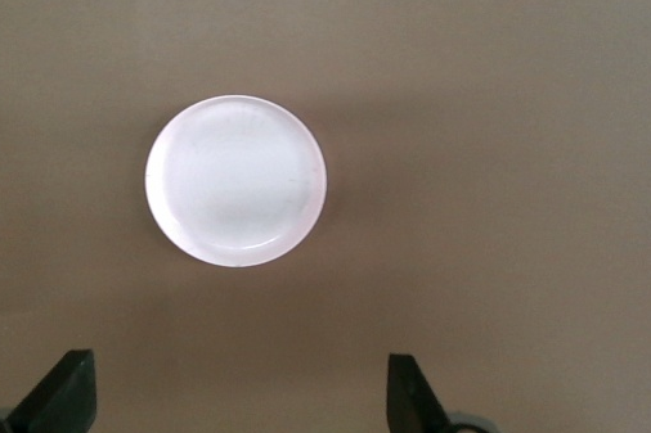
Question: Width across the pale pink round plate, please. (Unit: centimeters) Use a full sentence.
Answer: The pale pink round plate is roughly 18.7 centimetres across.

